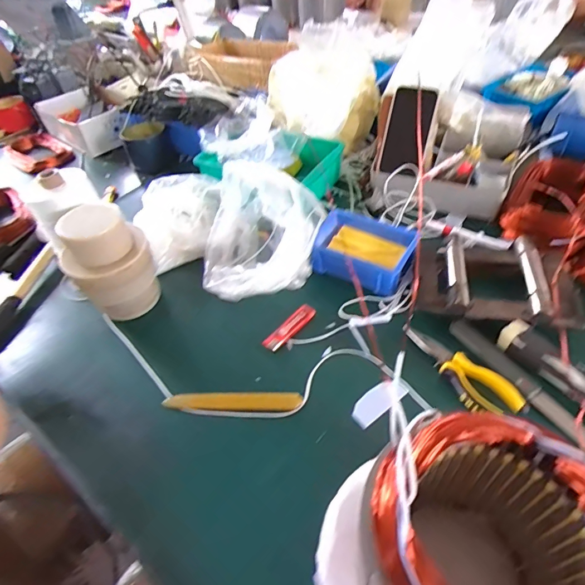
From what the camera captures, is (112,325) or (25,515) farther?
(25,515)

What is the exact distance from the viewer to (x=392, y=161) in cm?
70.2

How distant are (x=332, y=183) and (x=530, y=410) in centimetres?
50.5

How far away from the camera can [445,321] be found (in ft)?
1.712

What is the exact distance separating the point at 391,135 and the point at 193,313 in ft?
1.504

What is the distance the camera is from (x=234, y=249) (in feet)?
2.166

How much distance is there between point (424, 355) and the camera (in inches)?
19.31

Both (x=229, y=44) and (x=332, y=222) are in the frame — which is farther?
(x=229, y=44)

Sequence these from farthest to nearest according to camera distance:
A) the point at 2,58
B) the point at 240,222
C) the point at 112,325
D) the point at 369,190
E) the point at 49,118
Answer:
the point at 2,58 → the point at 49,118 → the point at 369,190 → the point at 240,222 → the point at 112,325

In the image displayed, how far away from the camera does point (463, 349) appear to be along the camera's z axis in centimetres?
48.2

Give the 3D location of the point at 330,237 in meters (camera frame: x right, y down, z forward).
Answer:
(0.061, -0.088, 0.633)

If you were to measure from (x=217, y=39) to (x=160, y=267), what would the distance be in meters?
0.765

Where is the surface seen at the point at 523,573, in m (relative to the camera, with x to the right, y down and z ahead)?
(0.184, 0.224, 0.313)

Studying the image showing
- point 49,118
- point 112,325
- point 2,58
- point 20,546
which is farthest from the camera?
point 2,58

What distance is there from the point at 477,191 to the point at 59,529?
3.720ft

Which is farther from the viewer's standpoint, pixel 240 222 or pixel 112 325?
pixel 240 222

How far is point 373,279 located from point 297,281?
11.1 cm

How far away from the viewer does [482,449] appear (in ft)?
0.880

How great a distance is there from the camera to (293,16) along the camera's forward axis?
1.525 metres

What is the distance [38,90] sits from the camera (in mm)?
1031

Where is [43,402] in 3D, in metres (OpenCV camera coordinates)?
(-0.318, 0.141, 0.502)

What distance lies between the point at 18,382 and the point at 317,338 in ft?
1.354

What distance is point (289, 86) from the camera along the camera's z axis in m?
0.810
